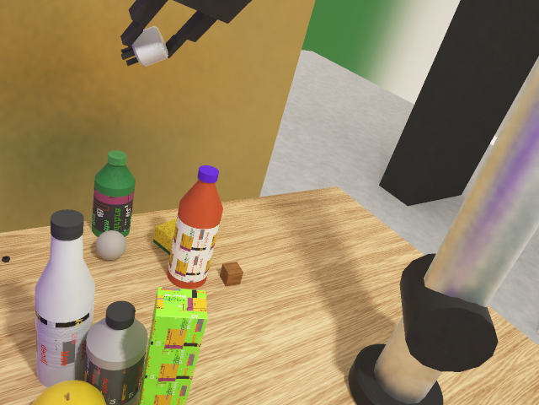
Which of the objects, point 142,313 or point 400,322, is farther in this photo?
point 142,313

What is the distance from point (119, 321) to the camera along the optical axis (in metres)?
0.456

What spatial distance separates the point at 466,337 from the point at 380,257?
44.7cm

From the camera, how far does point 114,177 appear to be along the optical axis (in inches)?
28.14

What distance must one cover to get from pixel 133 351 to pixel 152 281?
0.800ft

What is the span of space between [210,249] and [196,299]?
0.883 feet

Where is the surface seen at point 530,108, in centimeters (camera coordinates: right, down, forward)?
(24.6, -8.8, 40.7)

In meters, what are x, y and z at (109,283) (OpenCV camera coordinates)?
(-0.253, 0.127, 0.682)

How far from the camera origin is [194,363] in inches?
17.25

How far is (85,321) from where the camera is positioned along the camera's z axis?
48.4 cm

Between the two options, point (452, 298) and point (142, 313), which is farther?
point (142, 313)

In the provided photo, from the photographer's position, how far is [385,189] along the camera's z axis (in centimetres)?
290.1

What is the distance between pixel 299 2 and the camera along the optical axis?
45.95 inches

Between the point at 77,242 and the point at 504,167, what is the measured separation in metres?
0.434

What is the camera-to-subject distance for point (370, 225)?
1.054m

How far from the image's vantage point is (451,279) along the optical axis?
49.5 centimetres

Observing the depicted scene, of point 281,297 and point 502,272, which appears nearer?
point 502,272
